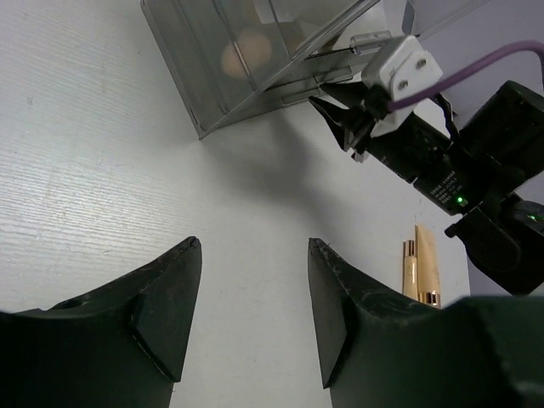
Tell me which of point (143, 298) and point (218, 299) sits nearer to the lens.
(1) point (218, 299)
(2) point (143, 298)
2
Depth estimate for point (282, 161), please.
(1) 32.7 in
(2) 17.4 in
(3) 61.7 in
2
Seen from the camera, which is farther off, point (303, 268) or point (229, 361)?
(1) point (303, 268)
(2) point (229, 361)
1
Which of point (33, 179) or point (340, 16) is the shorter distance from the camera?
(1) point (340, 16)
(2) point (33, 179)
1
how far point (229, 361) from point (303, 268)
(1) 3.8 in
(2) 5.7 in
2
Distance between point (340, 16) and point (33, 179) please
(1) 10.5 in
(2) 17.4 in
1
